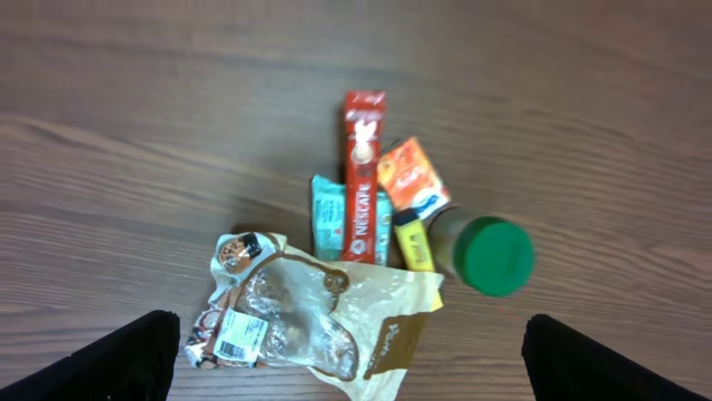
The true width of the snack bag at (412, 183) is 49 millimetres.
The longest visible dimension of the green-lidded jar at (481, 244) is 99 millimetres.
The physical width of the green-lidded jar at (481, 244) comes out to 61 millimetres.
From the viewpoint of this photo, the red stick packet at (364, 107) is 304 millimetres away.
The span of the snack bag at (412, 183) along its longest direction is 73 millimetres.
